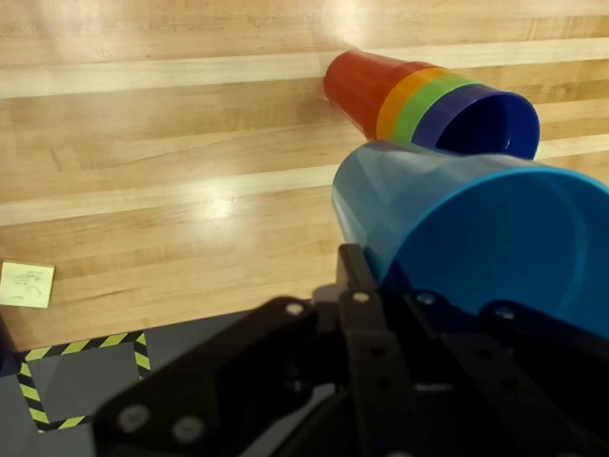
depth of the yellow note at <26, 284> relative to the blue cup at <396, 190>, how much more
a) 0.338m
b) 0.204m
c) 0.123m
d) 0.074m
a)
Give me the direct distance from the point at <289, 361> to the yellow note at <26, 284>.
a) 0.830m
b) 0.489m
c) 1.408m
b)
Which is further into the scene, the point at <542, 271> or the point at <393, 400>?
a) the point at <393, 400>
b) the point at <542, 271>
b)
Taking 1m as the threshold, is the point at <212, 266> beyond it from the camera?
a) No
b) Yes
a)
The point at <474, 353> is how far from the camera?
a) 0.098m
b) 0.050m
a)
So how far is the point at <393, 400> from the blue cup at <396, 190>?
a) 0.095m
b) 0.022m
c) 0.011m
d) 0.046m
a)
